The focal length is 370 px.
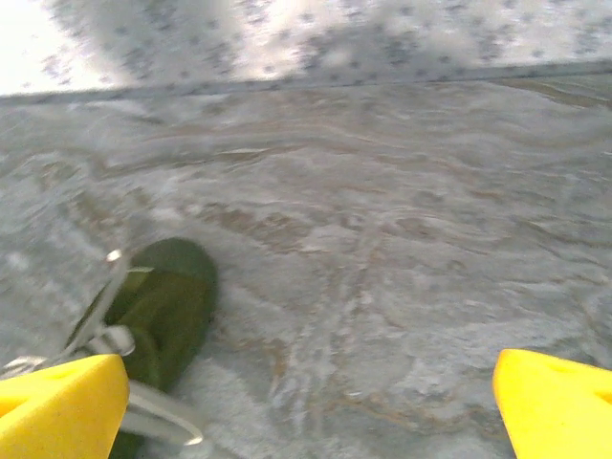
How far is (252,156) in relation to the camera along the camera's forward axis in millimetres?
435

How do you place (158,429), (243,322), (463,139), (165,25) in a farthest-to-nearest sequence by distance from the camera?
(165,25)
(463,139)
(243,322)
(158,429)

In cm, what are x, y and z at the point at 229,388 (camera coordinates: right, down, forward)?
(-6.2, 12.7, 29.7)

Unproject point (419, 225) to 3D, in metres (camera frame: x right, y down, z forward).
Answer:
(0.110, -0.005, 0.366)

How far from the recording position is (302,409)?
11.19 inches

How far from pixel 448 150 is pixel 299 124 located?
0.177 m

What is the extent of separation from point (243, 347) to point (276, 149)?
9.06 inches

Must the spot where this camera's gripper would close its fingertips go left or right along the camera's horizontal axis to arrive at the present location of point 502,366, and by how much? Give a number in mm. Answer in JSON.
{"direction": "right", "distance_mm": 48}

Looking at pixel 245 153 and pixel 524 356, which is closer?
pixel 524 356

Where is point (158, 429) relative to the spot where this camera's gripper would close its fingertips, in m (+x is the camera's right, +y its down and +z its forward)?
(-0.098, 0.095, 0.147)

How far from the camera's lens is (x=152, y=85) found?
0.523 m

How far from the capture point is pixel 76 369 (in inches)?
3.24

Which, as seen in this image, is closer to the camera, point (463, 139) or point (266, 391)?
point (266, 391)

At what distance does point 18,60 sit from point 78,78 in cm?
7.3

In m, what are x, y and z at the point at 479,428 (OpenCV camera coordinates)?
(0.125, 0.144, 0.267)

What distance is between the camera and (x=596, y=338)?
0.294 meters

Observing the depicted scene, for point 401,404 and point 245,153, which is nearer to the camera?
point 401,404

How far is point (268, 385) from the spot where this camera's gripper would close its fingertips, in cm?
22.3

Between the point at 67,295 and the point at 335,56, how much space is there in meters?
0.412

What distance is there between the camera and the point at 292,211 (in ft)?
1.269

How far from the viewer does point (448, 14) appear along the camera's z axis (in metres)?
0.436

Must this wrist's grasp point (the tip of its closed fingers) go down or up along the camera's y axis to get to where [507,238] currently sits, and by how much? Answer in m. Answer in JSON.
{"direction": "up", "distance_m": 0.027}

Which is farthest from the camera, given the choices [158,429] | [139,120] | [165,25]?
[139,120]

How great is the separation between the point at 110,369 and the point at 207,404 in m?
0.231

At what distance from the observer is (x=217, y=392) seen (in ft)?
0.971

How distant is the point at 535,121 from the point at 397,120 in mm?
157

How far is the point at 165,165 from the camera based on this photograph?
0.437 meters
